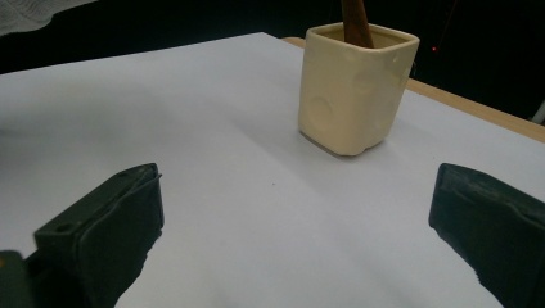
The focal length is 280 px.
Would turning the camera left swing it toward or away from the handle?
away from

Using top-left origin pixel coordinates, which of the cup or the handle has the minimum vertical coordinate?
the handle

Would a small pan to the left move the handle closer to the edge of the picture?
yes

